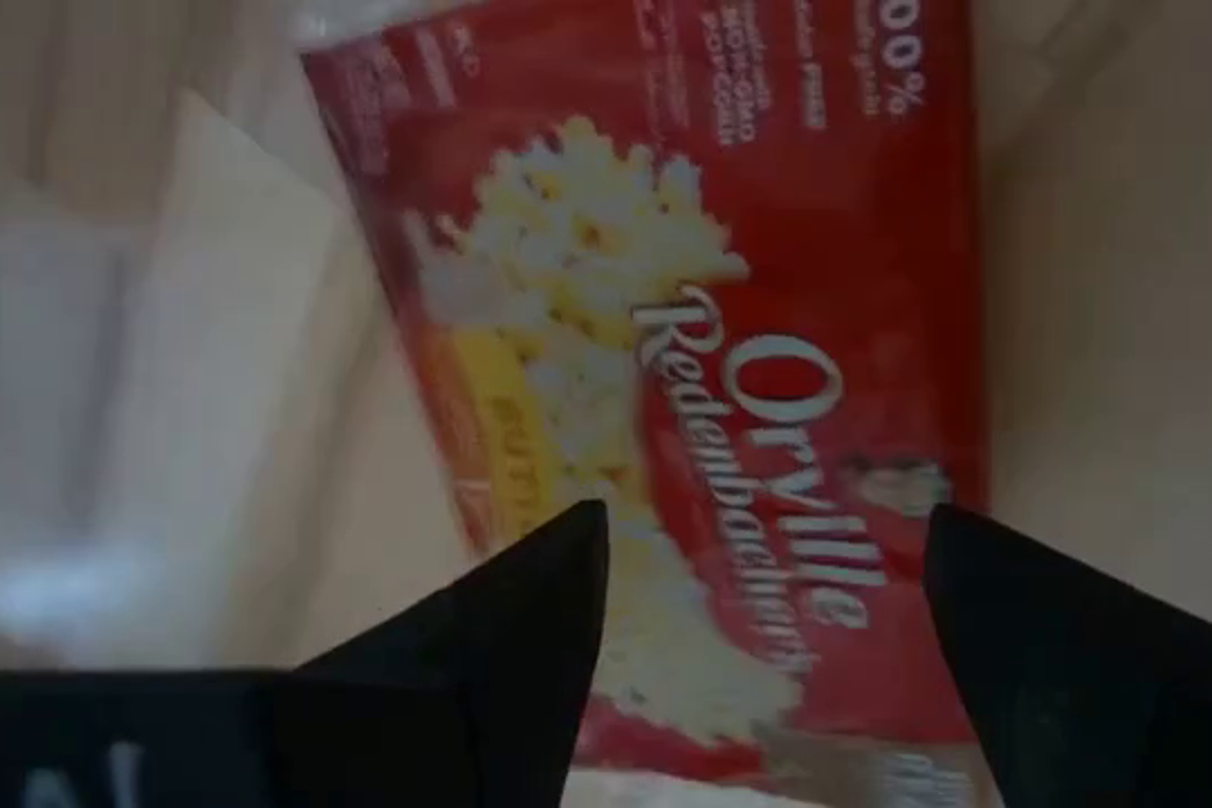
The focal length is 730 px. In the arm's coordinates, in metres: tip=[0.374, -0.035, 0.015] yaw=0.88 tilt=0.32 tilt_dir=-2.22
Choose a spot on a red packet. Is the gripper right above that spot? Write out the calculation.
Red packet: at (705, 357)
Where the gripper would land: (808, 471)
Offset right in the image ~ -0.018 m
Offset up in the image ~ 0.020 m
Image right, in the arm's axes = (cos(yaw), sin(yaw)) = (cos(0.88), sin(0.88)) = (0.637, 0.771)
Image up, in the arm's axes = (-sin(yaw), cos(yaw)) = (-0.771, 0.637)
Move = offset right * image right + offset up * image up = -0.018 * (0.637, 0.771) + 0.020 * (-0.771, 0.637) = (-0.027, -0.001) m
Goal = tip + move = (0.374, -0.035) + (-0.027, -0.001) = (0.347, -0.036) m
Distance to move = sqrt((-0.027)**2 + (-0.001)**2) = 0.027 m
Lined up (within 0.02 m)? 0.027 >= 0.02, so no
